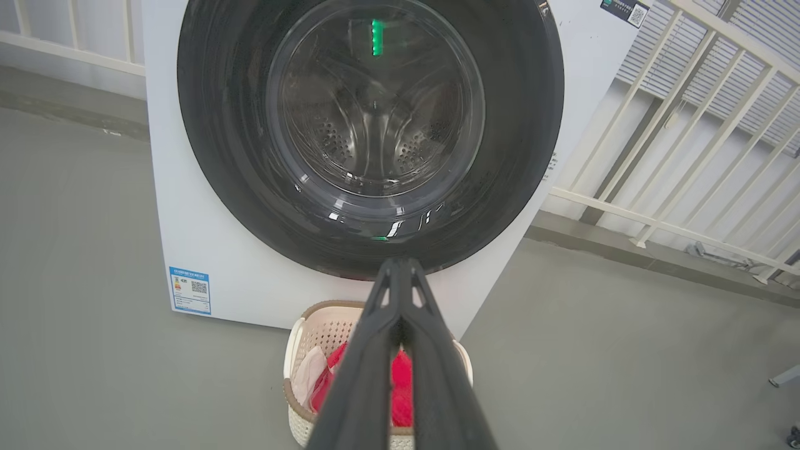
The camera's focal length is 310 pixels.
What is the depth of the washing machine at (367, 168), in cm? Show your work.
True size ≈ 60.4 cm
Opposite edges: (154, 168), (559, 168)
Apparent size = 559 - 154 = 405 px
Distance from the camera = focal length × true size / apparent size = 310 × 60.4 / 405 = 46.2 cm
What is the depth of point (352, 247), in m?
0.488
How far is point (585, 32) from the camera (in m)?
0.380
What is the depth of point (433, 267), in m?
0.493
